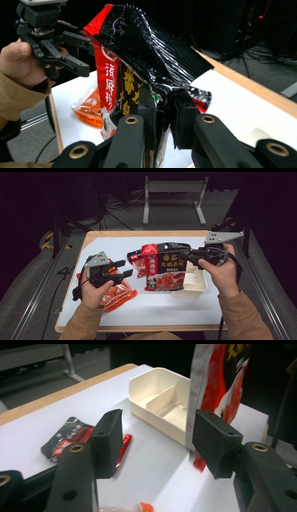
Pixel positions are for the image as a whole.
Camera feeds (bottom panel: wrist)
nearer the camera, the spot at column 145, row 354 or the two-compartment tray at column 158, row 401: the two-compartment tray at column 158, row 401
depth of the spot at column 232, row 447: 3 inches
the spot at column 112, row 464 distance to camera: 3 inches
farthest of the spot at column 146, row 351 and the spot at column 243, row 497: the spot at column 146, row 351
